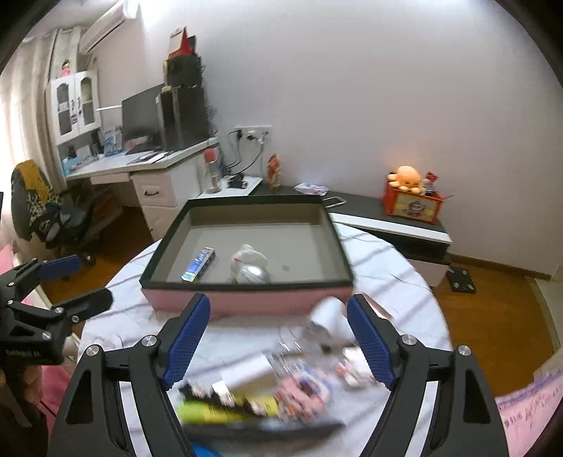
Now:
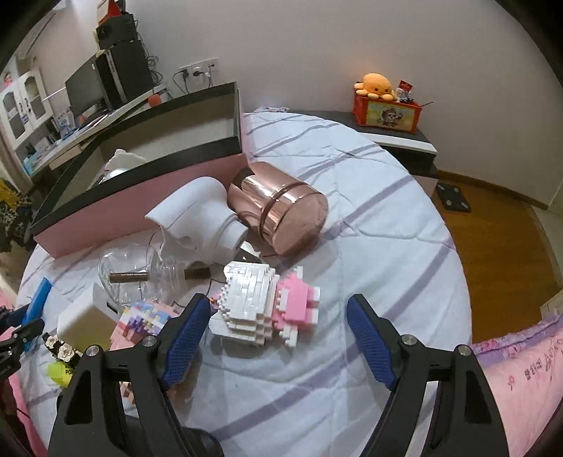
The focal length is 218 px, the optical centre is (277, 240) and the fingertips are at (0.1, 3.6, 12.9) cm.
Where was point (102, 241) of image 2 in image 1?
[225, 314]
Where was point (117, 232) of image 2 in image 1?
[243, 312]
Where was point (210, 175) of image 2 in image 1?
[335, 296]
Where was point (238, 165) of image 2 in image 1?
[349, 293]
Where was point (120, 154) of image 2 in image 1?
[252, 251]
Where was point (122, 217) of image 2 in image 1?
[254, 306]
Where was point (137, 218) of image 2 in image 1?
[269, 309]
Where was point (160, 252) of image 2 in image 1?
[299, 336]
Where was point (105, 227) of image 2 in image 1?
[235, 308]
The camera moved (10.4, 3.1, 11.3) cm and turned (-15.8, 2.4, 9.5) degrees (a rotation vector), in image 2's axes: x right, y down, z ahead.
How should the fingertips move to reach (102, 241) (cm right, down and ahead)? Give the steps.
Same point in image 1: (225, 314)
Lens distortion: too large to triangulate
Depth by eye: about 16.1 cm
Right of the camera: about -17.1 cm
Down from the camera: about 0.1 cm
From the fingertips = (right, down, depth) - fingertips = (-17.1, 0.1, 16.1) - (0.1, 3.6, 12.9) = (-17.2, -3.5, 3.2) cm
If I closed now, would that point be between the fingertips? no
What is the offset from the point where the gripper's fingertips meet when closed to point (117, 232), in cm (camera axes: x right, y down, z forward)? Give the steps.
Same point in image 1: (243, 312)
Lens distortion: too large to triangulate
Depth by eye: about 15.8 cm
Right of the camera: about -14.6 cm
Down from the camera: about -0.7 cm
From the fingertips = (right, down, depth) - fingertips = (-14.6, -0.7, 15.8) - (0.1, 3.6, 12.9) = (-14.7, -4.3, 2.9) cm
If I closed now, would that point be between the fingertips? no
